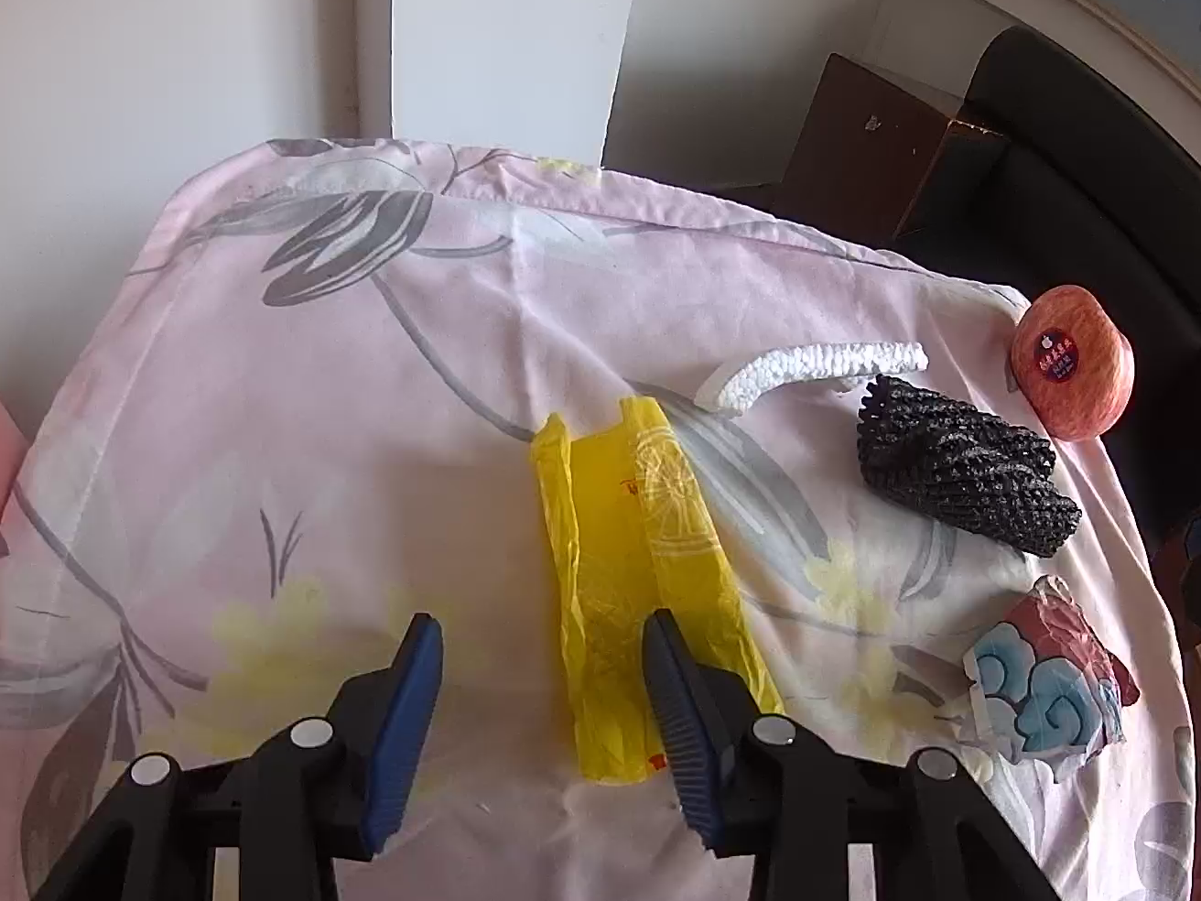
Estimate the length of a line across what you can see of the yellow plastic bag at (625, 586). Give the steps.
Real size ≈ 4.0 cm
Opposite edges: (558, 612), (723, 550)
Size in the image = √((723 - 558)² + (612 - 550)²) = 176 px
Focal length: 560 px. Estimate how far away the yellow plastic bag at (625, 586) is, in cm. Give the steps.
Distance from the camera = focal length × real size / size in the image = 560 × 4.0 / 176 = 12.7 cm
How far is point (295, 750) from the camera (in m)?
0.072
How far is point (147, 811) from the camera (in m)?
0.053
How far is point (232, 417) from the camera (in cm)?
15.7
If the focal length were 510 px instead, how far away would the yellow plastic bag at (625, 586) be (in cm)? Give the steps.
Distance from the camera = focal length × real size / size in the image = 510 × 4.0 / 176 = 11.6 cm
